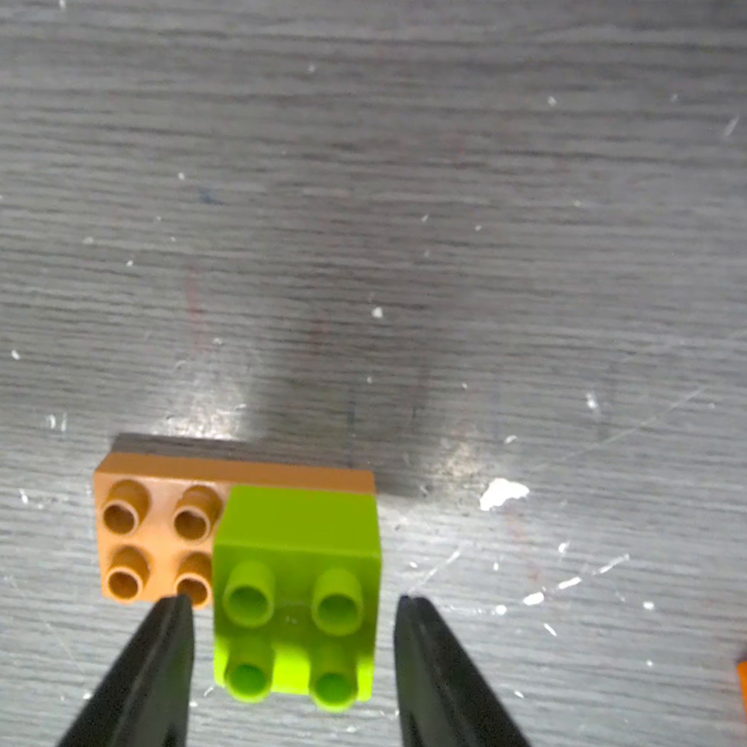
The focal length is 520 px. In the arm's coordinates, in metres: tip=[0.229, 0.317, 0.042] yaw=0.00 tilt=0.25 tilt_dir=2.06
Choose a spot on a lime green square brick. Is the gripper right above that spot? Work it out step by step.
Lime green square brick: pixel (295, 597)
Going straight down, the gripper lands at: (314, 620)
Offset right in the picture ≈ -0.004 m
Offset up in the picture ≈ 0.005 m
Picture right, in the arm's axes = (cos(yaw), sin(yaw)) = (cos(0.00), sin(0.00)) = (1.000, 0.000)
Picture up, in the arm's axes = (-sin(yaw), cos(yaw)) = (0.000, 1.000)
Move = offset right × picture right + offset up × picture up = -0.004 × (1.000, 0.000) + 0.005 × (0.000, 1.000) = (-0.004, 0.005) m
Target = tip + move = (0.229, 0.317) + (-0.004, 0.005) = (0.225, 0.322) m
Length of the move = √((-0.004)² + 0.005²) = 0.006 m
Lined up (within 0.02 m)? 0.006 < 0.02, so yes
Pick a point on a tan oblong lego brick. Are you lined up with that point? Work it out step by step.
Tan oblong lego brick: pixel (154, 539)
Going straight down, the gripper lands at: (314, 620)
Offset right in the picture ≈ -0.038 m
Offset up in the picture ≈ 0.000 m
Picture right, in the arm's axes = (cos(yaw), sin(yaw)) = (cos(0.00), sin(0.00)) = (1.000, 0.000)
Picture up, in the arm's axes = (-sin(yaw), cos(yaw)) = (0.000, 1.000)
Move = offset right × picture right + offset up × picture up = -0.038 × (1.000, 0.000) + 0.000 × (0.000, 1.000) = (-0.038, 0.000) m
Target = tip + move = (0.229, 0.317) + (-0.038, 0.000) = (0.191, 0.317) m
Length of the move = √((-0.038)² + 0.000²) = 0.038 m
Lined up (within 0.02 m)? 0.038 ≥ 0.02, so no
